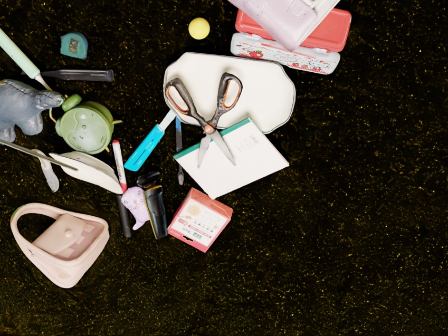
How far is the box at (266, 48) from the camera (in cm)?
90.3
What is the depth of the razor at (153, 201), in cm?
114.6
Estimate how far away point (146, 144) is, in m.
1.082
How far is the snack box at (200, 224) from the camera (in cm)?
116.3
